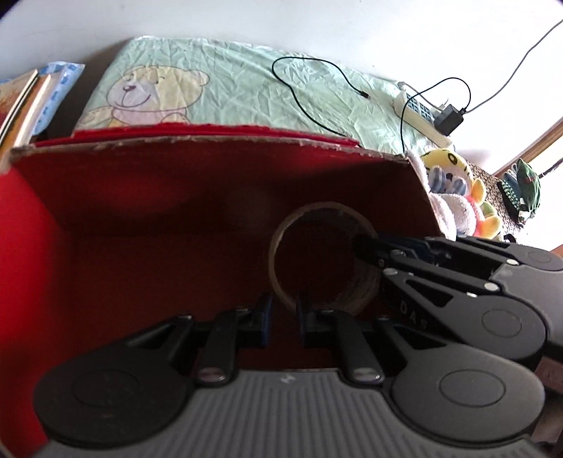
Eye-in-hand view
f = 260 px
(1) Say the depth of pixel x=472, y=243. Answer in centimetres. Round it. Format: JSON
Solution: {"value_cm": 14}
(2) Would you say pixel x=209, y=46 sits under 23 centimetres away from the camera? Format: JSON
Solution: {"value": false}
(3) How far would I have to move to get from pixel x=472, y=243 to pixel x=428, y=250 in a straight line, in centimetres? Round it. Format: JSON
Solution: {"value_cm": 3}
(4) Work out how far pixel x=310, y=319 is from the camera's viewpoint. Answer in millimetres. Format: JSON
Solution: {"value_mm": 100}
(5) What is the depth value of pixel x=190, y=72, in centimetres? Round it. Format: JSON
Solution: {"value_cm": 34}
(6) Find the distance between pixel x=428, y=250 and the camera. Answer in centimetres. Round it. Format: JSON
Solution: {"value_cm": 15}
